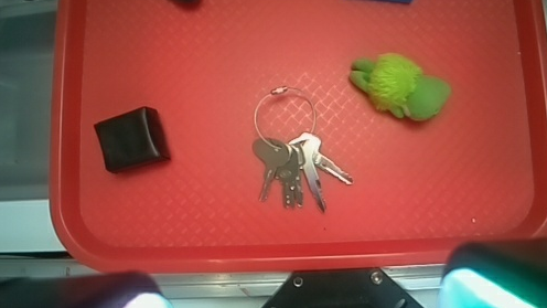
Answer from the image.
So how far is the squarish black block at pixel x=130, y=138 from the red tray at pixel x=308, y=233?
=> approx. 155 mm
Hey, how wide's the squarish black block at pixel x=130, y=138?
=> approx. 48 mm
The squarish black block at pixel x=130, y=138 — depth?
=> approx. 273 mm
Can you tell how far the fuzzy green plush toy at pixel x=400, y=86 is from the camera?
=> approx. 267 mm
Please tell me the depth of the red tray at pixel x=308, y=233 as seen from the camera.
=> approx. 288 mm
